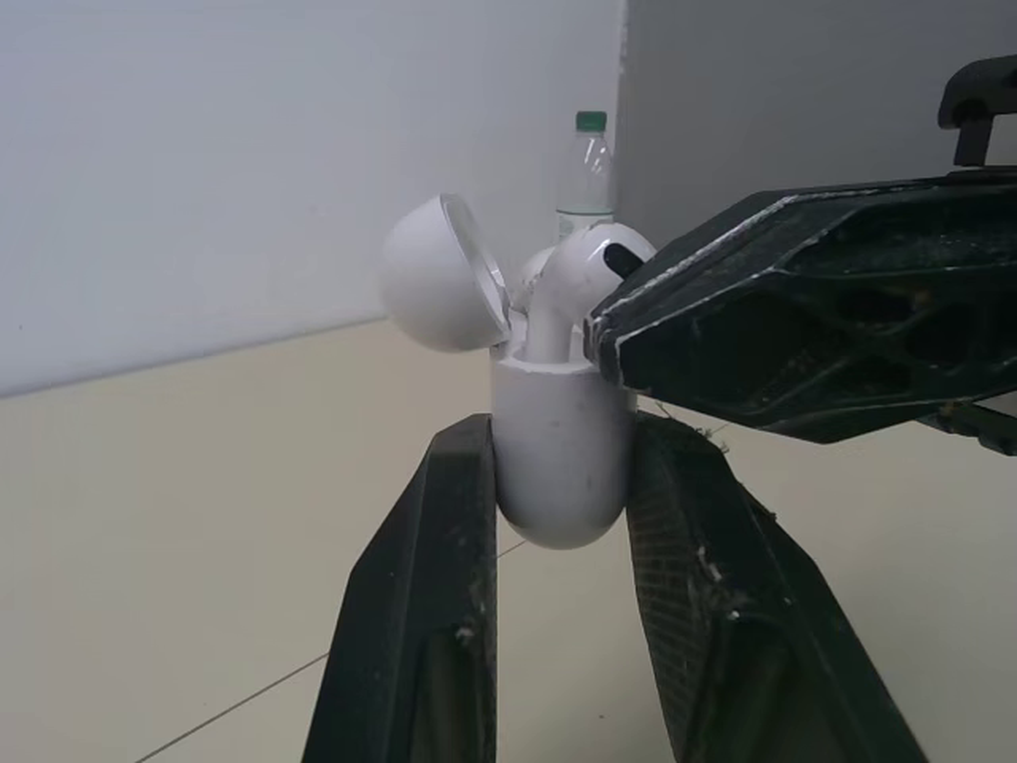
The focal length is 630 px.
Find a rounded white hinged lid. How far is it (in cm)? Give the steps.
Location: (442, 286)
Endpoints: (406, 217), (472, 349)
Apparent size = sqrt((472 - 406)^2 + (349 - 217)^2) = 148 px
Physical size ≈ 1.9 cm
Depth = focal length * physical size / apparent size = 630 * 1.9 / 148 = 8.1 cm
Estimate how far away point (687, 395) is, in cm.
7.1
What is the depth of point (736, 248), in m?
0.072
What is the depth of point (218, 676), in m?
0.237
